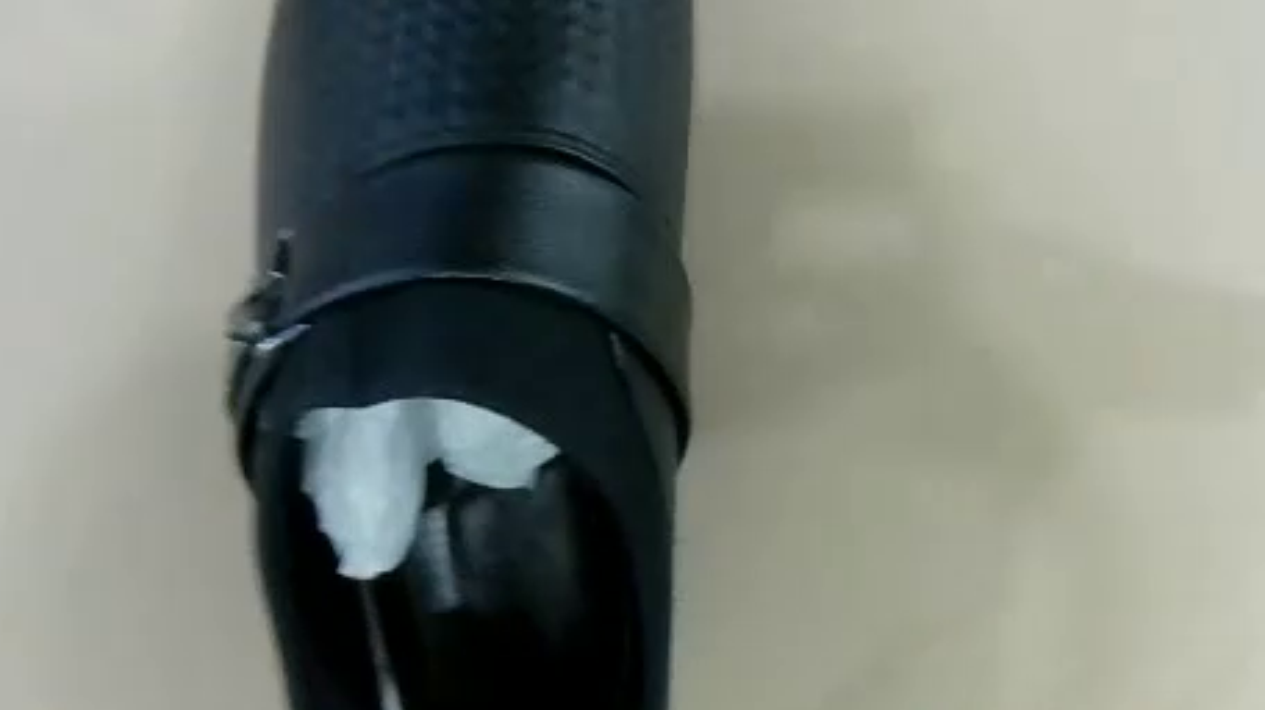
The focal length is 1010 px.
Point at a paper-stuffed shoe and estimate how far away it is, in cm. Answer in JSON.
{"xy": [484, 314], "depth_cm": 13.2}
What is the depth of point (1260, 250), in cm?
22.8
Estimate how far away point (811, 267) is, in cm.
22.5
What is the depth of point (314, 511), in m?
0.148
